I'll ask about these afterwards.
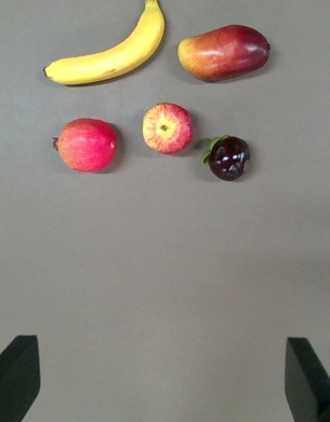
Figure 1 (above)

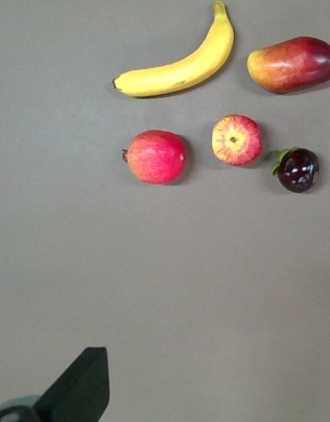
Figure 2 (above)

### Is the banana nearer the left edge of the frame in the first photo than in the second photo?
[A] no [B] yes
[B]

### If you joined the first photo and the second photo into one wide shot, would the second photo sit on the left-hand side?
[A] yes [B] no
[A]

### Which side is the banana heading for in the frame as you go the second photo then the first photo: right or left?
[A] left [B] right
[A]

